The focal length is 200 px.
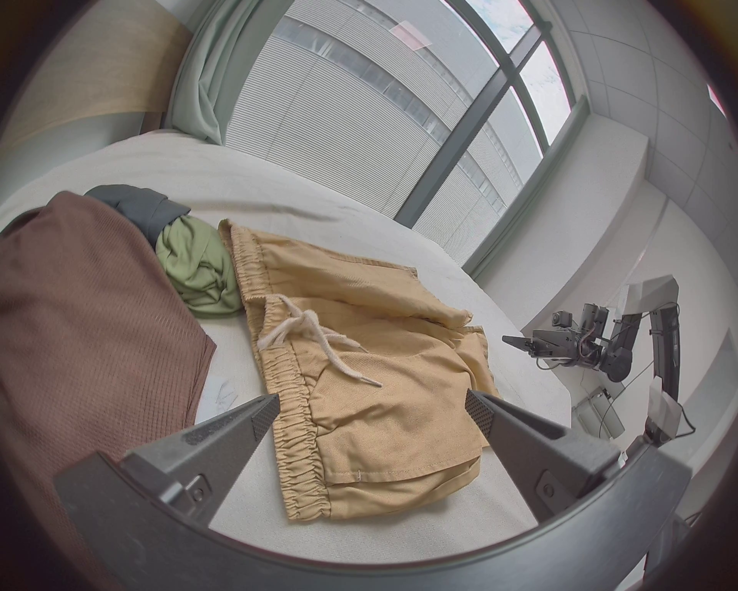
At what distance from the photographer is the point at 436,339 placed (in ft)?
0.95

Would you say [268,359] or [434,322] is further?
[434,322]

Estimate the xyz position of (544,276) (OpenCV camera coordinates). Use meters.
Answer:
(1.646, -0.186, 1.467)

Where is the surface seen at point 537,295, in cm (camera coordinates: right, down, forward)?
(158.9, -1.4, 151.0)

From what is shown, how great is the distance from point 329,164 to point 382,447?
123.7cm

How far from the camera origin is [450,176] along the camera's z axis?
4.040 ft

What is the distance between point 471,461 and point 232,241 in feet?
1.04

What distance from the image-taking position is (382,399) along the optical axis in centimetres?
15.7

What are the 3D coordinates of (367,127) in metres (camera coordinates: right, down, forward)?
(-0.007, -0.946, 0.903)

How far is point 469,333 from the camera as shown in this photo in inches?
16.20

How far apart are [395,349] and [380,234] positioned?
56.0 centimetres

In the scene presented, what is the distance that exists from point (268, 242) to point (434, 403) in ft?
0.81

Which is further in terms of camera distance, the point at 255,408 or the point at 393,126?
the point at 393,126

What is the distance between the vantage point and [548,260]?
144.1 cm

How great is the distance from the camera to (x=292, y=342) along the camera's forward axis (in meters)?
0.17

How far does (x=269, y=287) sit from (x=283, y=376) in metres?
0.09

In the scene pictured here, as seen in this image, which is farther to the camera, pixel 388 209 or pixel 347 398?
pixel 388 209

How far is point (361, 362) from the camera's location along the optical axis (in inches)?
7.28

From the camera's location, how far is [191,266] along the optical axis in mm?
148

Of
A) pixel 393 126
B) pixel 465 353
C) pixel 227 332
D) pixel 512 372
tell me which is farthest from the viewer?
pixel 393 126

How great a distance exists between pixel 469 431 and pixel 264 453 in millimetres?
179

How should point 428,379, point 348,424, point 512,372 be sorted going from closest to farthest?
1. point 348,424
2. point 428,379
3. point 512,372

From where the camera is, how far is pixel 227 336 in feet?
0.52
